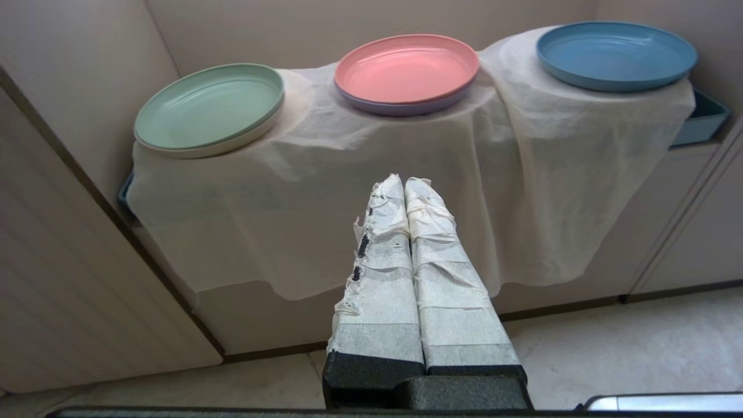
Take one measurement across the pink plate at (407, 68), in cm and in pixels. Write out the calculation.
Actual size ≈ 20.2 cm
Opposite edges: (335, 74), (478, 64)
Size in pixels = √((478 − 335)² + (74 − 64)²) = 143 px
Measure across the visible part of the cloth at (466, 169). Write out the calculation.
Actual size ≈ 69.4 cm
Opposite edges: (141, 222), (673, 137)
Size in pixels = √((673 − 141)² + (222 − 137)²) = 539 px
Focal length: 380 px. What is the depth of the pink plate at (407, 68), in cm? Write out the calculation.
Distance = focal length × actual size ÷ size in pixels = 380 × 20.2 ÷ 143 = 53.7 cm
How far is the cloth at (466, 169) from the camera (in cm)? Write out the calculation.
Distance = focal length × actual size ÷ size in pixels = 380 × 69.4 ÷ 539 = 48.9 cm
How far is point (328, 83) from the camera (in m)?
0.564
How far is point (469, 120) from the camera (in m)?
0.470
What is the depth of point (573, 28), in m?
0.595
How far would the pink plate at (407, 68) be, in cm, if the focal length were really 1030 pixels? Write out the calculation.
Distance = focal length × actual size ÷ size in pixels = 1030 × 20.2 ÷ 143 = 145.5 cm
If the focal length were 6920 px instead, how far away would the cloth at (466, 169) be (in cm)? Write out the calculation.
Distance = focal length × actual size ÷ size in pixels = 6920 × 69.4 ÷ 539 = 891.0 cm
